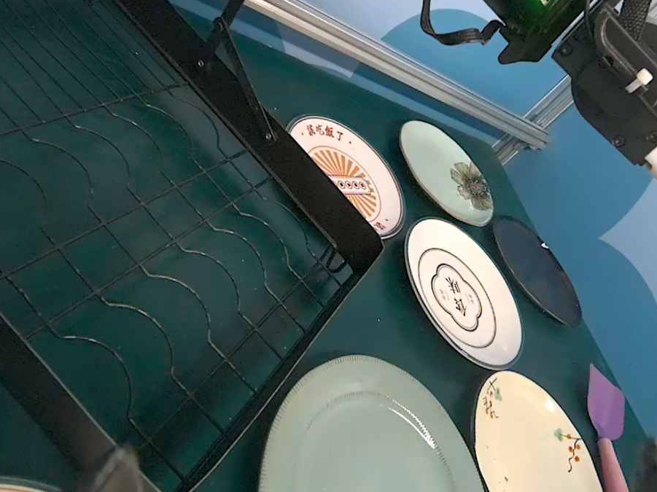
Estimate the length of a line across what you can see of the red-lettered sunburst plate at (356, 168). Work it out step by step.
True span ≈ 17.0 cm
Edges: (310, 117), (402, 220)
Span in pixels = √((402 - 310)² + (220 - 117)²) = 138 px
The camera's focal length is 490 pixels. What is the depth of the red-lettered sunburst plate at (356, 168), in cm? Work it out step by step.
Distance = focal length × true span / span in pixels = 490 × 17.0 / 138 = 60.4 cm
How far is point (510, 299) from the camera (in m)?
0.672
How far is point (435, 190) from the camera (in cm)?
73.5
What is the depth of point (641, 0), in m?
0.238
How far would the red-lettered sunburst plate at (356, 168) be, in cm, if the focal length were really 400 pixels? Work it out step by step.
Distance = focal length × true span / span in pixels = 400 × 17.0 / 138 = 49.3 cm
